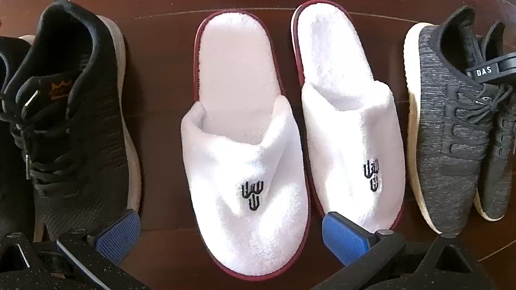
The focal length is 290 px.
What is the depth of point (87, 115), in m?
0.213
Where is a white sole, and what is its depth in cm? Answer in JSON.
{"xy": [133, 200], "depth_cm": 26.1}
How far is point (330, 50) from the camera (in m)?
0.294
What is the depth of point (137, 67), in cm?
29.8
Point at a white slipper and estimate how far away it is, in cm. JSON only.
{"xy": [241, 140], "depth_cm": 25.8}
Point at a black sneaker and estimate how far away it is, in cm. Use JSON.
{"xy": [452, 110], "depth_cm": 23.1}
